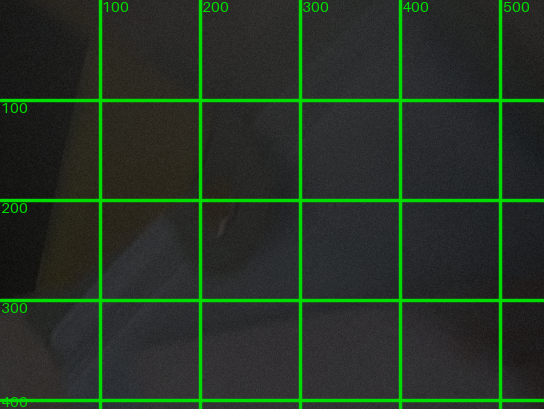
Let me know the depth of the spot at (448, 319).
approximately 13.1 cm
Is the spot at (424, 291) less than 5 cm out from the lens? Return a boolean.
false
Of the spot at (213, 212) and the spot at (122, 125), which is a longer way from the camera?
the spot at (213, 212)
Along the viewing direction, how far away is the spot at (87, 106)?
approximately 10.3 cm
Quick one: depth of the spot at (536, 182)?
approximately 12.2 cm
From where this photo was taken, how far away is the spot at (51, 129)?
approximately 10.2 cm
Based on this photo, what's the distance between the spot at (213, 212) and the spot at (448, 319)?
approximately 4.1 cm
